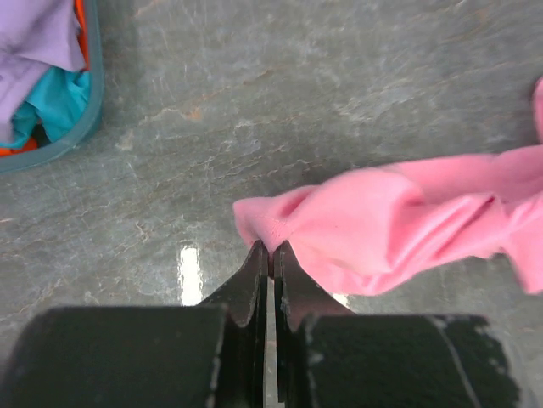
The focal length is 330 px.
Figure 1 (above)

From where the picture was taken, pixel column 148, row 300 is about 352 mm away.
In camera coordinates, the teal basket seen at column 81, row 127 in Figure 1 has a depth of 284 mm.
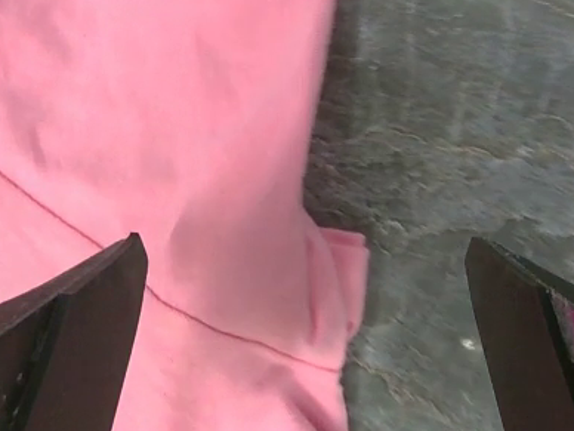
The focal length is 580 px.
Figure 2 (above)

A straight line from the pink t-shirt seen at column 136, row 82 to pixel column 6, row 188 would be 52 mm long.
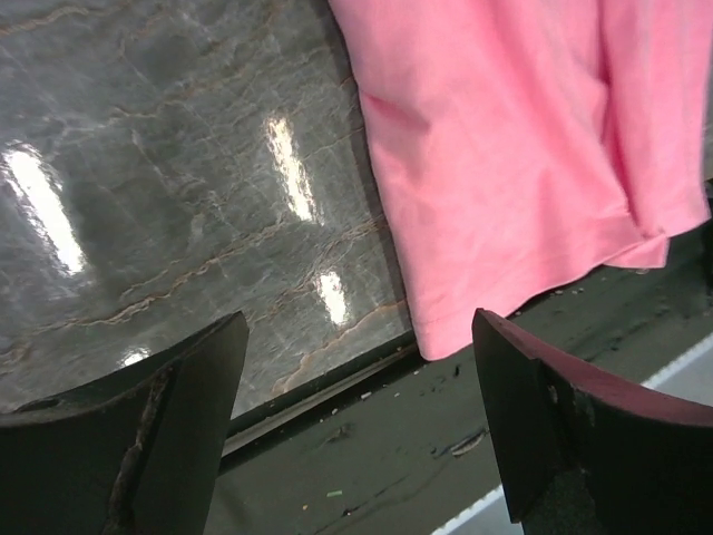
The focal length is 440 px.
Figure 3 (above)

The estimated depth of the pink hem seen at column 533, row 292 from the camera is 237 mm.
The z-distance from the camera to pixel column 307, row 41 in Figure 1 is 395 mm.
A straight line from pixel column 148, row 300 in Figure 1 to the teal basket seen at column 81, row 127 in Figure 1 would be 184 mm long.
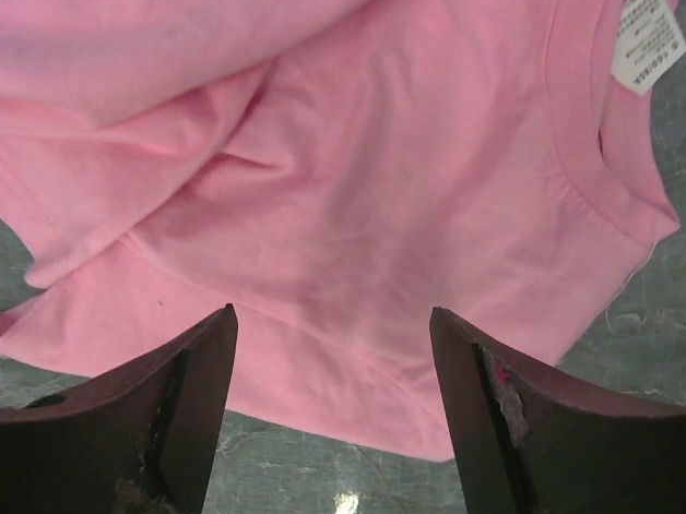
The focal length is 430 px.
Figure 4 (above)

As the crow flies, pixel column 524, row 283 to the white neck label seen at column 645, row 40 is 120 mm.
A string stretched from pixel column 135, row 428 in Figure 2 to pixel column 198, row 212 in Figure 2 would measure 70 mm.
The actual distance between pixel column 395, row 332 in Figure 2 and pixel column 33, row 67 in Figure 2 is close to 145 mm.
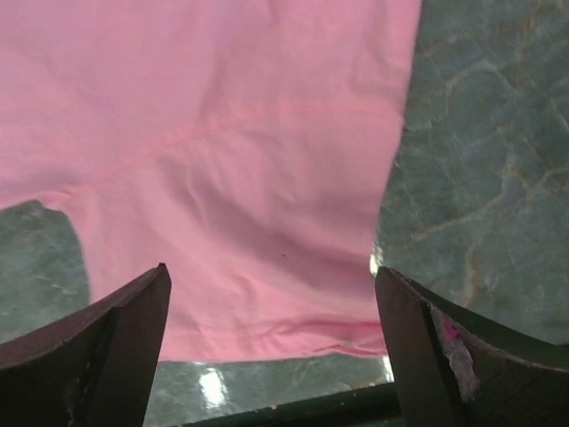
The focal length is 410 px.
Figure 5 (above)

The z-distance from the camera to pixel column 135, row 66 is 242 mm.
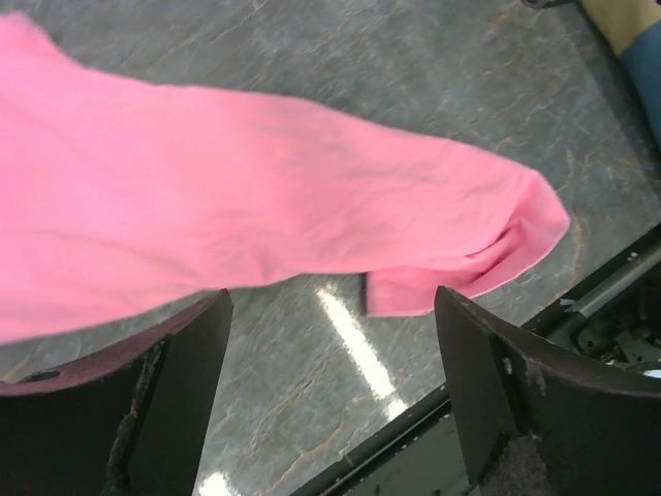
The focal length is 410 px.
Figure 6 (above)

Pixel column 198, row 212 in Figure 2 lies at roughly 173 mm from the camera.
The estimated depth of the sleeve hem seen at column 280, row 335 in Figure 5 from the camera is 250 mm.
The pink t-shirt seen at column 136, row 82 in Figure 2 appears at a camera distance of 186 mm.
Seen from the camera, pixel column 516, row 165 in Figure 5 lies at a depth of 240 mm.
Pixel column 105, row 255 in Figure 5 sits 252 mm from the camera.
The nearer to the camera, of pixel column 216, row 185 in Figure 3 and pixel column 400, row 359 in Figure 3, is pixel column 216, row 185 in Figure 3.
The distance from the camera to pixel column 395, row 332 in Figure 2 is 190 mm.
